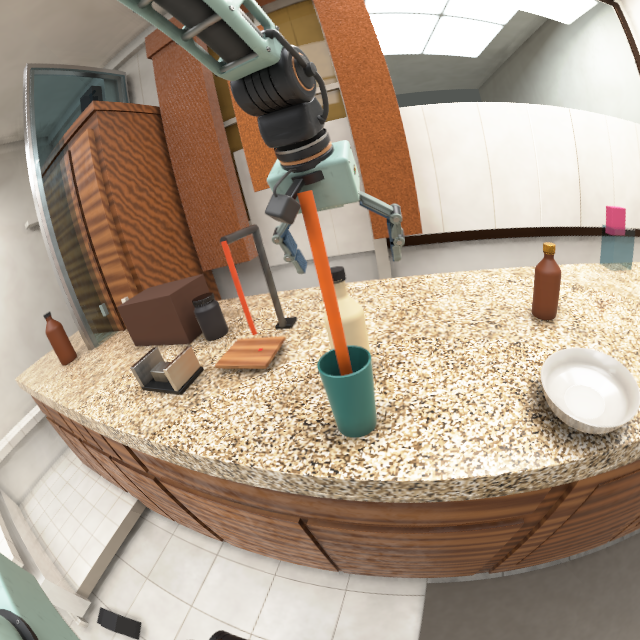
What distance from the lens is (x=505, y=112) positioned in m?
0.788

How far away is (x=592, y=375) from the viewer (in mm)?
303

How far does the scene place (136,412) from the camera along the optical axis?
53.4cm

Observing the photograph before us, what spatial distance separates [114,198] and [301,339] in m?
0.990

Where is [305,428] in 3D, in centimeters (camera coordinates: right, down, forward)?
(-2.3, 17.0, 41.9)

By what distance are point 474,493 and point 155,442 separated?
540 mm

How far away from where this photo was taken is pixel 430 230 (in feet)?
3.764

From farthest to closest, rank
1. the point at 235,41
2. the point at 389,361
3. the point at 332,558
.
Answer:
1. the point at 332,558
2. the point at 389,361
3. the point at 235,41

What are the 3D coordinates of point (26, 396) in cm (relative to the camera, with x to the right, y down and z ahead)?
(-229.0, 59.7, 127.6)

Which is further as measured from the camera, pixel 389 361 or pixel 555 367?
pixel 389 361

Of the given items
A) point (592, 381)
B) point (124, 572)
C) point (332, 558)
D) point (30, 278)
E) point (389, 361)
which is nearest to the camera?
point (592, 381)

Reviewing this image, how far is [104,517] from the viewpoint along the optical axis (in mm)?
935

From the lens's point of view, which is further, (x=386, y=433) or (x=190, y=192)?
(x=190, y=192)

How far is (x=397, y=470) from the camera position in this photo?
1.026 ft

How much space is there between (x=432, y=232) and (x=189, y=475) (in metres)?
1.266

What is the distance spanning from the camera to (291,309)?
0.879m

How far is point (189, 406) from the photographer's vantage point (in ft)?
1.727

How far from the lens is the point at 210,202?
118.3 centimetres

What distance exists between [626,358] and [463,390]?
14.63 inches

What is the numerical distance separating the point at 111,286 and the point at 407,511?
1.376 meters

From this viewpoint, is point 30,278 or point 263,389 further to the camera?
point 30,278

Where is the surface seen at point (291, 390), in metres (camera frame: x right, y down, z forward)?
(-0.053, 0.132, 0.514)

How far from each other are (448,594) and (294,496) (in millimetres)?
829
